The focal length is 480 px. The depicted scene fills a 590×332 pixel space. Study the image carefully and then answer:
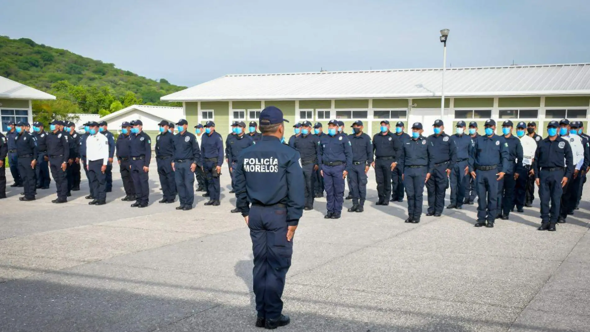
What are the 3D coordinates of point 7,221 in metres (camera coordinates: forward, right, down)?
(9.45, -5.67, 1.09)

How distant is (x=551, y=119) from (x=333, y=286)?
889 inches

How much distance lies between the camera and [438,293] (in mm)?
5238

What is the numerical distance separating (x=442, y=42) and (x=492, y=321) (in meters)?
21.7

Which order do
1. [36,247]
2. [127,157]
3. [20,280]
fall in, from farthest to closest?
1. [127,157]
2. [36,247]
3. [20,280]

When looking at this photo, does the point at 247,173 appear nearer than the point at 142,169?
Yes

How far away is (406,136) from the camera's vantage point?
10914 millimetres

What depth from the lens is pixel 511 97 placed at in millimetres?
24922

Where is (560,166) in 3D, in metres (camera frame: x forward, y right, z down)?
(8.62, 4.78, 0.01)

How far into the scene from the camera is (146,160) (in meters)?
11.6

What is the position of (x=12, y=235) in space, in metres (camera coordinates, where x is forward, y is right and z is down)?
(8.14, -4.79, 1.17)

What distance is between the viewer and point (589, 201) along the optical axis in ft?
40.1

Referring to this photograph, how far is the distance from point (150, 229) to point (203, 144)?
339 cm

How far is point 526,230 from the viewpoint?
28.8 ft

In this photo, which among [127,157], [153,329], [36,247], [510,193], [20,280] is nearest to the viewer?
[153,329]

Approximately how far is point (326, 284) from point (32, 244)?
4861 mm

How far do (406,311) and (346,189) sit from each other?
1048cm

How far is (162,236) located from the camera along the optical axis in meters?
8.10

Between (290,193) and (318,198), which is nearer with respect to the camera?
(290,193)

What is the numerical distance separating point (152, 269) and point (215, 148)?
222 inches

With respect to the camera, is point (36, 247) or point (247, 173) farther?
point (36, 247)

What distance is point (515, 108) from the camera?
81.6ft

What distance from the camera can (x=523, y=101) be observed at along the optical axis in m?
24.8
